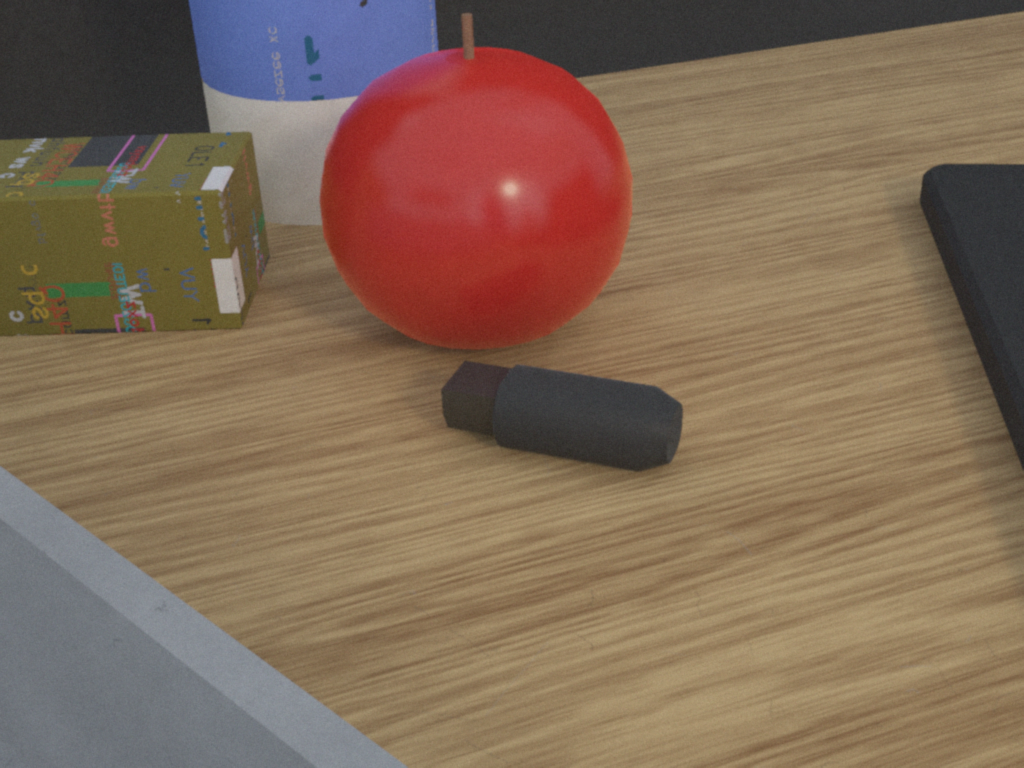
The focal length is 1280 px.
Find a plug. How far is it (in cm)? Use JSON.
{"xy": [565, 414], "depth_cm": 27.4}
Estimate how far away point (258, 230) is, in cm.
36.6
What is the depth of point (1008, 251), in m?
0.340
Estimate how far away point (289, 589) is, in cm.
24.9
